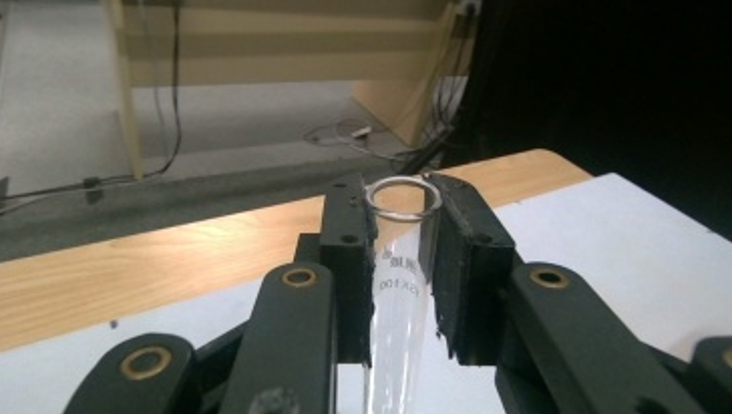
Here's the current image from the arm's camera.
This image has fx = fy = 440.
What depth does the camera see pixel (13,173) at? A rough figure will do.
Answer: Measured from the camera, pixel (13,173) is 140 centimetres away.
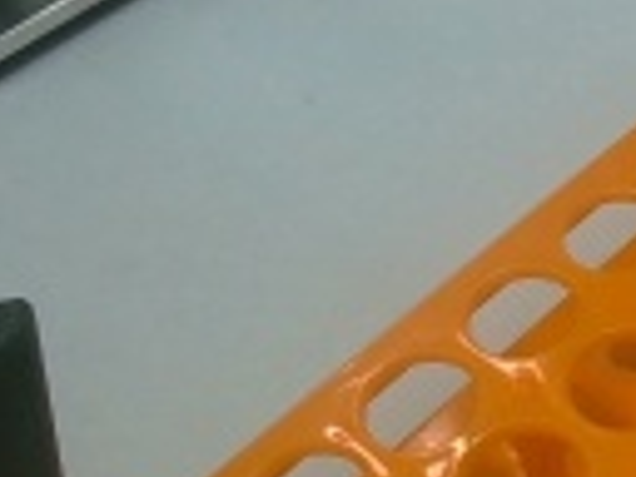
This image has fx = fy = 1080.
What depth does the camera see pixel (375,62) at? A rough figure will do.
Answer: Measured from the camera, pixel (375,62) is 32 centimetres away.
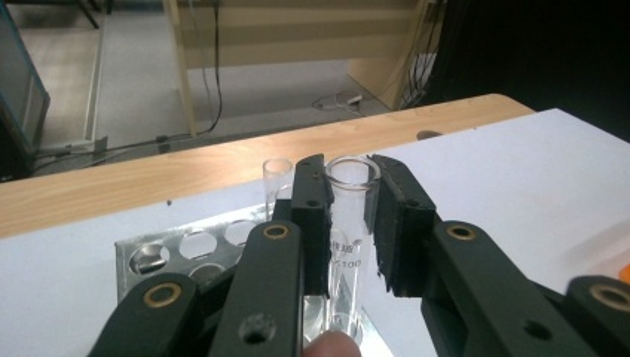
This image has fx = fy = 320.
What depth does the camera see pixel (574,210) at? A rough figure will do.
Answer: Measured from the camera, pixel (574,210) is 33 centimetres away.
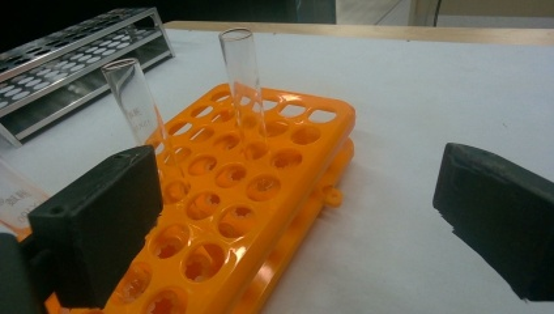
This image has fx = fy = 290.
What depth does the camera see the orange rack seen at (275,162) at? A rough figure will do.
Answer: Measured from the camera, the orange rack seen at (275,162) is 16 centimetres away.
